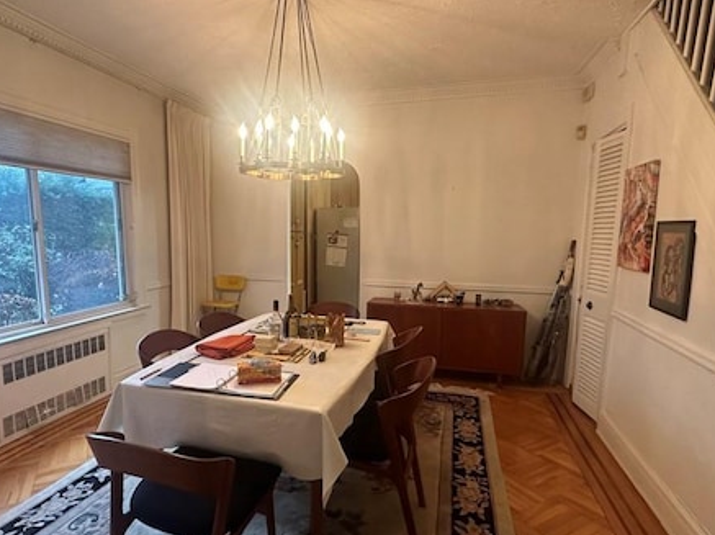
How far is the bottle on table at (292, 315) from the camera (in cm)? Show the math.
Endpoints: (292, 293), (288, 338)
Physical span: about 27.5 cm
Apparent span = sqrt((292 - 288)^2 + (338 - 293)^2) = 45 px
Focal length: about 420 px
Distance = focal length * physical span / apparent span = 420 * 27.5 / 45 = 256.7 cm
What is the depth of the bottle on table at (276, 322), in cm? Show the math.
Endpoints: (276, 299), (276, 338)
Physical span: about 25.3 cm
Apparent span = 338 - 299 = 39 px
Distance = focal length * physical span / apparent span = 420 * 25.3 / 39 = 272.5 cm
